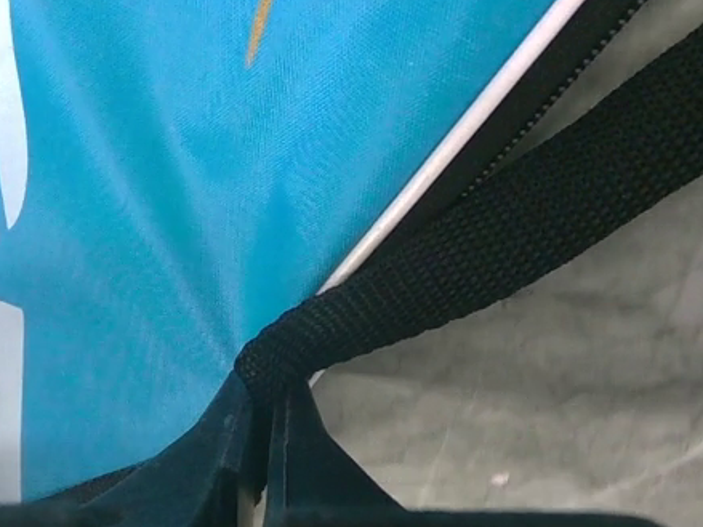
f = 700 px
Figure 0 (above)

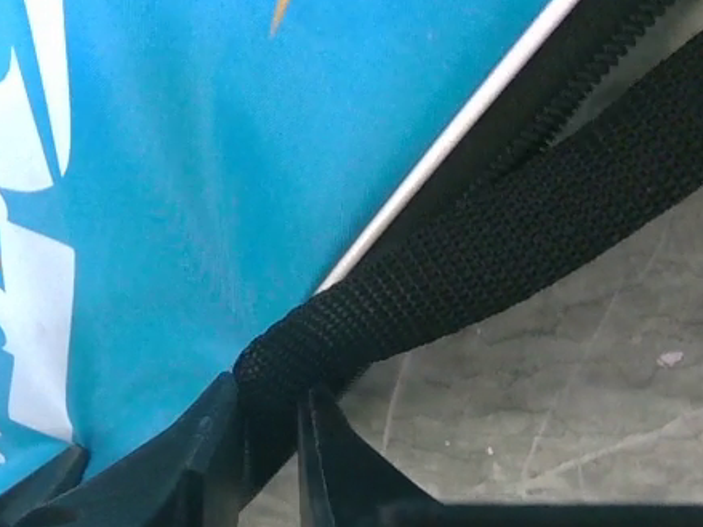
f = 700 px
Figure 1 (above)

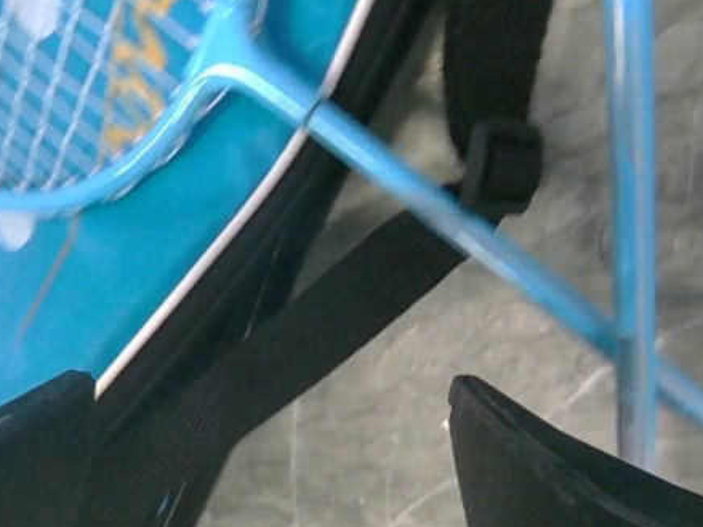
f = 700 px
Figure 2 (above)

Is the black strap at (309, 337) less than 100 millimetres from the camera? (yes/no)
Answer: No
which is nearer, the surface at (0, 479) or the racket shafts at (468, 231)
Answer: surface at (0, 479)
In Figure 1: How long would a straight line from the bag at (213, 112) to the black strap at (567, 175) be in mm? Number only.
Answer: 76
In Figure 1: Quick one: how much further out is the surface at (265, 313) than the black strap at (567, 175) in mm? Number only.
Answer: 45
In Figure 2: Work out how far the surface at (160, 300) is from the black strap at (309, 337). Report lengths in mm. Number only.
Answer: 48
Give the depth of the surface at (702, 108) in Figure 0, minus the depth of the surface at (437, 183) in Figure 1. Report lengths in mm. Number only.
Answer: -27
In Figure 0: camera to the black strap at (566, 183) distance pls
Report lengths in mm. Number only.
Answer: 121
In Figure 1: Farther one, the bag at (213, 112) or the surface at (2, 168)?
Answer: surface at (2, 168)
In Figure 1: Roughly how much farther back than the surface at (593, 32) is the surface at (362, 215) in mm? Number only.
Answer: 31
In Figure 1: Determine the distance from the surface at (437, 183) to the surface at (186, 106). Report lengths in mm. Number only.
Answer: 59
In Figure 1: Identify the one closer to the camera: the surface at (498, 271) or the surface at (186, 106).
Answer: surface at (498, 271)
